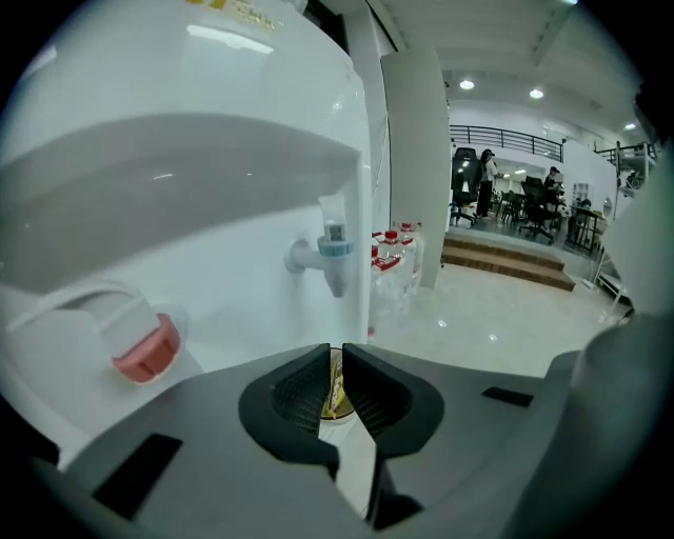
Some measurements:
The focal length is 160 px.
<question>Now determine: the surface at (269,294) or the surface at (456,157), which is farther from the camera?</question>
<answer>the surface at (456,157)</answer>
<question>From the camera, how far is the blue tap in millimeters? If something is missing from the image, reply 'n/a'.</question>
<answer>111mm</answer>
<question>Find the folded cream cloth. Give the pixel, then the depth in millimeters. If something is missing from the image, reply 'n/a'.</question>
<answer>n/a</answer>
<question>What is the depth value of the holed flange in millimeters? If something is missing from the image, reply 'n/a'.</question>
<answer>n/a</answer>
